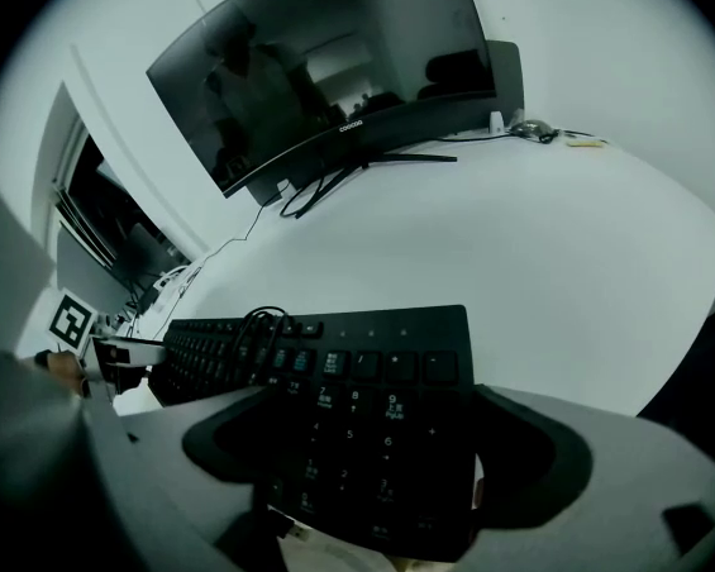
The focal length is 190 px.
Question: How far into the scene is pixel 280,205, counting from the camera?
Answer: 501 mm

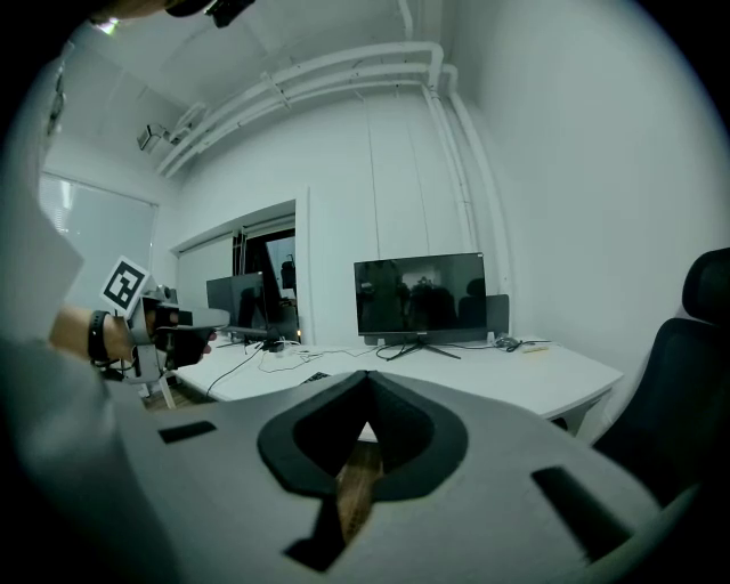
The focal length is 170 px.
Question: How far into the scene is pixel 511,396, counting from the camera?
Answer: 365 mm

